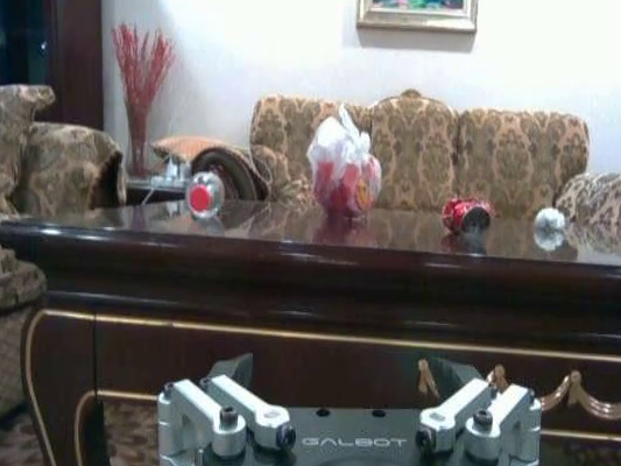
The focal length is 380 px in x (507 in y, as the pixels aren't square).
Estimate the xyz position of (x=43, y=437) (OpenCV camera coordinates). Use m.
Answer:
(-0.416, 0.240, 0.596)

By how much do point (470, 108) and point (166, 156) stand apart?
1814mm

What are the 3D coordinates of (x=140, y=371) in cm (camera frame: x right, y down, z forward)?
(-25.6, 15.6, 57.4)

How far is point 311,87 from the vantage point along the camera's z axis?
2560mm

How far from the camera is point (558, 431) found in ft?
1.73

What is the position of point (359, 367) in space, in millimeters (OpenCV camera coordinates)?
(71, 146, 542)

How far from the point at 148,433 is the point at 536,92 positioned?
8.575ft

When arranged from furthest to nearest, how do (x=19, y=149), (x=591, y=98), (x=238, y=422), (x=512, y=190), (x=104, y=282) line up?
1. (x=591, y=98)
2. (x=512, y=190)
3. (x=19, y=149)
4. (x=104, y=282)
5. (x=238, y=422)

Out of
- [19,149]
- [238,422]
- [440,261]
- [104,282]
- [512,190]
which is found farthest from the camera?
[512,190]

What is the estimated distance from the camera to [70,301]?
1.891 feet

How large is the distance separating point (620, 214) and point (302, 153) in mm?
1569

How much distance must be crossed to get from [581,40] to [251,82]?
2166 mm

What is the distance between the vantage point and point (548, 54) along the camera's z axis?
2.40 meters

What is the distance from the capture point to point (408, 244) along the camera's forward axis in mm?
539

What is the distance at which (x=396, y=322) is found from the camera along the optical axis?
0.53 metres

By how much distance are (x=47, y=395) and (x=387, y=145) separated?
195.0cm

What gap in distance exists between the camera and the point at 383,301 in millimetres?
522

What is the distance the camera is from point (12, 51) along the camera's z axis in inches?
91.76

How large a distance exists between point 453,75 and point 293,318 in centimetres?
232.4

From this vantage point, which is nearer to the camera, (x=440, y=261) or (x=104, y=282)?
(x=440, y=261)

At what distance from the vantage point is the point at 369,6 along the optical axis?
2480mm

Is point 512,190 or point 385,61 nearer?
point 512,190

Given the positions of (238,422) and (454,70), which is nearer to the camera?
(238,422)
